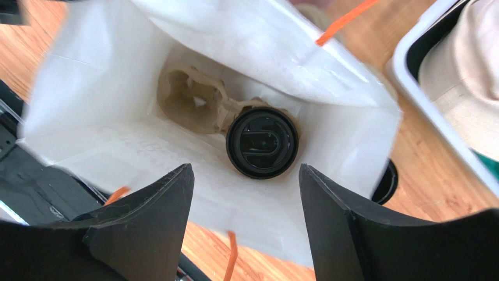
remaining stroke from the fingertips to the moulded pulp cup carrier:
221 millimeters
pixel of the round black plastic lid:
(261, 143)
